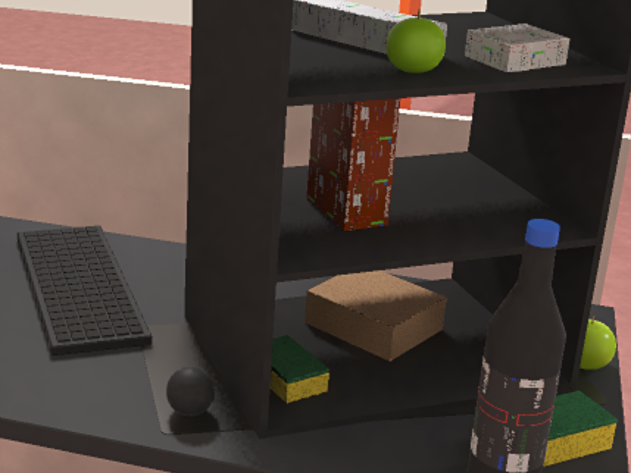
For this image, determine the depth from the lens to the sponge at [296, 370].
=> Approximately 1.34m.
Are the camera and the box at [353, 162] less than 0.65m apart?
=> No.
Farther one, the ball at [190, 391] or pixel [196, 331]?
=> Pixel [196, 331].
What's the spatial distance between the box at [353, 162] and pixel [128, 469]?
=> Approximately 1.22m.
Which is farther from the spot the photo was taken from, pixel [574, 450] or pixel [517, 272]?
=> Pixel [517, 272].
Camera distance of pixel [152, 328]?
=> Approximately 1.49m.
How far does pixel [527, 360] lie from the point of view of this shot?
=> Approximately 1.15m.
